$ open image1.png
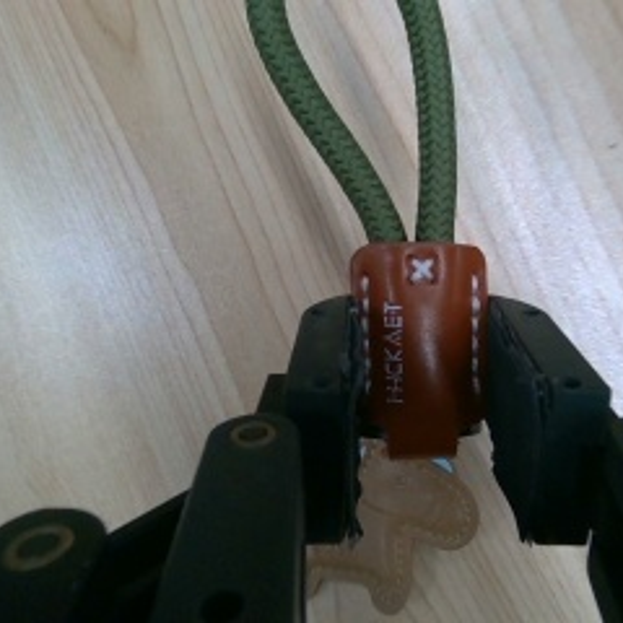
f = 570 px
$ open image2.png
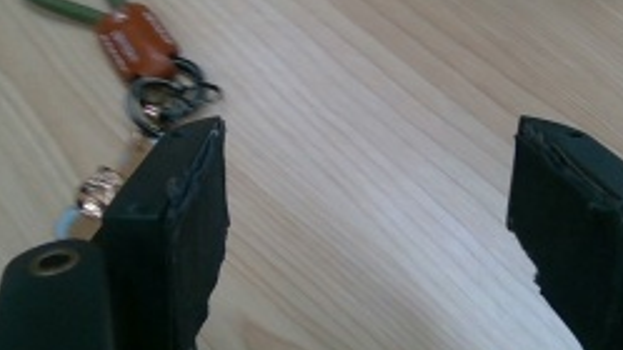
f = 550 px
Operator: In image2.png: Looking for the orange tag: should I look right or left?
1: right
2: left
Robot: 2
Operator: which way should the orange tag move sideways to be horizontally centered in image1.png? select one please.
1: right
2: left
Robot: 2
